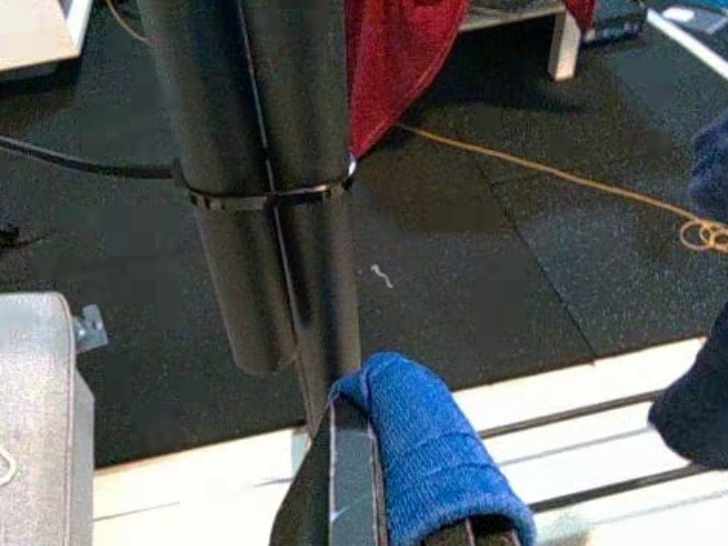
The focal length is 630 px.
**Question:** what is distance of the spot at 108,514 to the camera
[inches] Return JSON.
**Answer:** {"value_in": 35.5}

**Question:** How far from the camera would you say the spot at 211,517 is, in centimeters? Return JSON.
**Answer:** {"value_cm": 89.5}

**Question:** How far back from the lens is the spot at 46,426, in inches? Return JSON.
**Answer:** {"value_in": 24.2}

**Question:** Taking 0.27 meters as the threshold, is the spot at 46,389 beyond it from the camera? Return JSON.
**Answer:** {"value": true}

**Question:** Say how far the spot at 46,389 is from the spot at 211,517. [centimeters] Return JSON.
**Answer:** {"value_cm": 36.1}

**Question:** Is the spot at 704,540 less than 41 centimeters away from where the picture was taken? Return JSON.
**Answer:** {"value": false}

